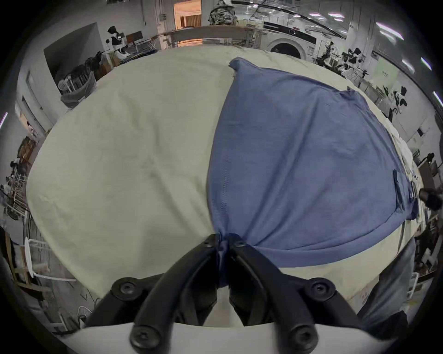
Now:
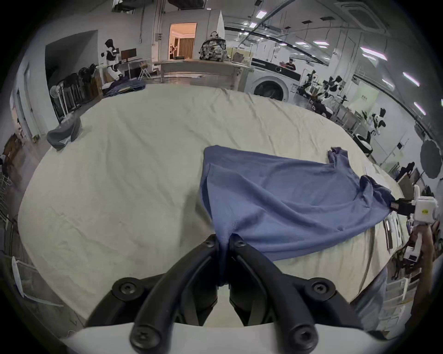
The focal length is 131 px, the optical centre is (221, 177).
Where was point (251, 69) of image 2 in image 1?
[264, 31]
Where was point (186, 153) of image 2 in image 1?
[202, 74]
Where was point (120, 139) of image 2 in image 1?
[134, 78]
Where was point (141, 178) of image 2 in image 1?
[153, 93]
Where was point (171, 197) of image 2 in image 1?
[185, 99]
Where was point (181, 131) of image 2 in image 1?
[197, 64]
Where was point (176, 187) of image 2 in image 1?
[191, 92]
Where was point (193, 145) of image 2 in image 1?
[209, 70]
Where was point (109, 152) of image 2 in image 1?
[123, 88]
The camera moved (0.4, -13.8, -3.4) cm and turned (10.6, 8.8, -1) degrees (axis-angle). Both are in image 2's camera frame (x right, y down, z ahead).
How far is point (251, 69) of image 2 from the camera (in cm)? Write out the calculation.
Match in image 1: (264, 31)
Lens distortion: too large to triangulate
Depth ≈ 101.0 cm
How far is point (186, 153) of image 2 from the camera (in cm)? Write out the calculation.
Match in image 1: (202, 74)
Lens distortion: too large to triangulate
Depth ≈ 31.2 cm
